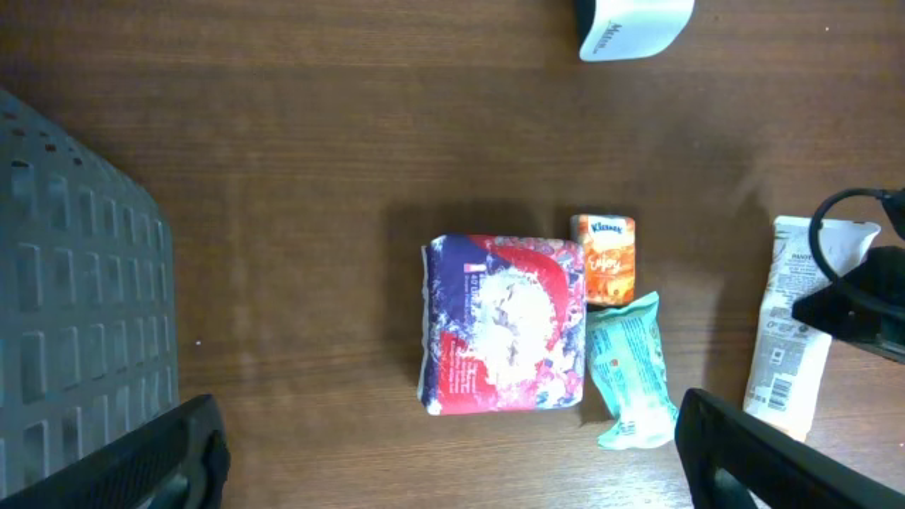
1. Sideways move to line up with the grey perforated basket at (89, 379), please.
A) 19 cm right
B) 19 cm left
B) 19 cm left
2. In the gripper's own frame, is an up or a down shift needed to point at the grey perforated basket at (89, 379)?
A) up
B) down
B) down
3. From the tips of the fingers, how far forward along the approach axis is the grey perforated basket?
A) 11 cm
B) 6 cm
A) 11 cm
